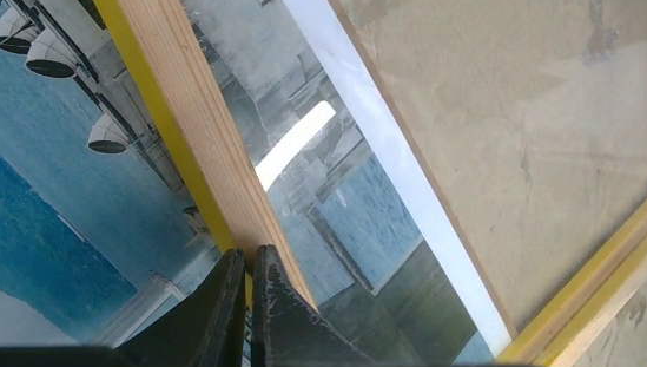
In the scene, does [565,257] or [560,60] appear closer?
[560,60]

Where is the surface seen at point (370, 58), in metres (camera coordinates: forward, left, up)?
(0.193, -0.017, 0.047)

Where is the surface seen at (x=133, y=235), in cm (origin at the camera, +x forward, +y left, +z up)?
(14.8, 5.7, -1.6)

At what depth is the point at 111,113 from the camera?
5.44 inches

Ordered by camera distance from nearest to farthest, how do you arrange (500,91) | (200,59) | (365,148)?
(200,59) → (365,148) → (500,91)

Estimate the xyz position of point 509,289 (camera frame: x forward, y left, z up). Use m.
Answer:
(0.270, -0.095, -0.054)

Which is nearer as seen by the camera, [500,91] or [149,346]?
[149,346]

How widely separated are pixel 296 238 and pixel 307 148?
3.3 cm

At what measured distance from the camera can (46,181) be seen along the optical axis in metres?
0.131

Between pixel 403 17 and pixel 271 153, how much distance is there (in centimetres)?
7.9

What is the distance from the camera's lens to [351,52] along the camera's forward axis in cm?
18.4

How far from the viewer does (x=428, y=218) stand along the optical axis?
221 mm

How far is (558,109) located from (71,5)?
23.4 cm

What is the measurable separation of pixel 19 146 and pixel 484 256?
0.208m

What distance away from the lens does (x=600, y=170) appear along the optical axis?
30.3cm

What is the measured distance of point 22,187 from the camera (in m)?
0.128

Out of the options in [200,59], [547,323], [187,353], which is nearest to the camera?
[187,353]

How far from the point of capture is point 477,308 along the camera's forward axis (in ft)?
0.823

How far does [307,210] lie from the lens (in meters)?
0.183

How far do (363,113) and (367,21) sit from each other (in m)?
0.034

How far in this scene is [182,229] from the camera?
0.513ft

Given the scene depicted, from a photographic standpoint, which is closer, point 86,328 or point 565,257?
point 86,328

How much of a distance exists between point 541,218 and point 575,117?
57 mm
